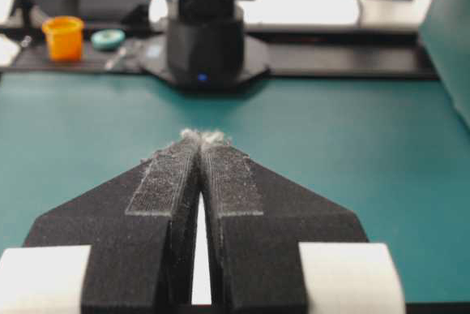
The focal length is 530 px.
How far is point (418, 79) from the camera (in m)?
0.86
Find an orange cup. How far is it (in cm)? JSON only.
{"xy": [63, 30], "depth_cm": 84.7}
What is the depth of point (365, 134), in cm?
71.2
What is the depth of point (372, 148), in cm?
68.4
